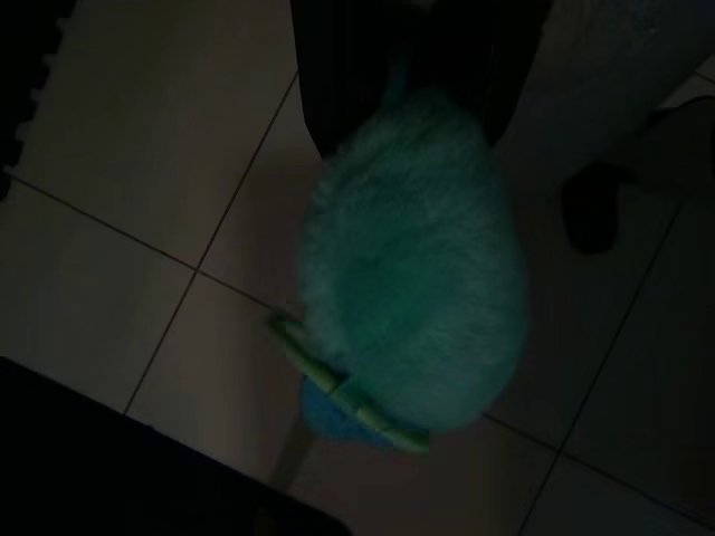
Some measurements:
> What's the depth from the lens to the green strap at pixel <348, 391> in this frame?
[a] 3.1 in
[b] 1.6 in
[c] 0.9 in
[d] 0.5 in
a
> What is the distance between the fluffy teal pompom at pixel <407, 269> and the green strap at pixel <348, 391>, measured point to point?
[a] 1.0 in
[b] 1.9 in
a
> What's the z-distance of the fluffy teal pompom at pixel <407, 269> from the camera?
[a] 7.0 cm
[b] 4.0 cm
a
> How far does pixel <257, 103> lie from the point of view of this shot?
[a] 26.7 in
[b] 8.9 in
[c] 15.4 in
a
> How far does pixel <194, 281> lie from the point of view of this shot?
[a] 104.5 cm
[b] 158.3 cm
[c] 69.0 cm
c
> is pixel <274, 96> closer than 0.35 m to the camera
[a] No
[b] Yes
a
